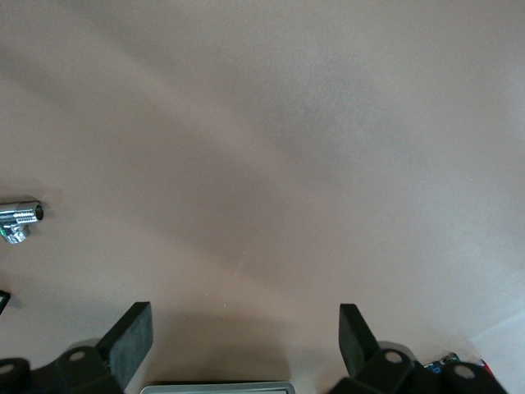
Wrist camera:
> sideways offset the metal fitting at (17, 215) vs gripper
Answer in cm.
Left 20.9 centimeters.
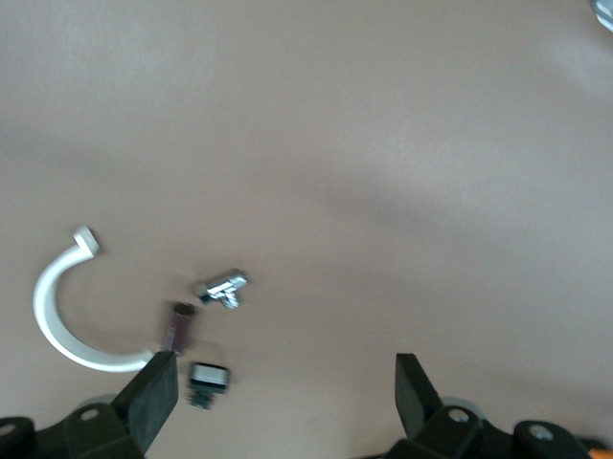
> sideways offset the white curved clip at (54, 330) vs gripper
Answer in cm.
Left 28.9 centimeters.
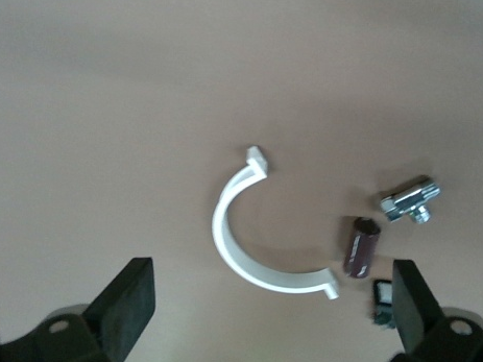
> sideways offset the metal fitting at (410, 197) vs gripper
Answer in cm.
Right 12.2 centimeters.
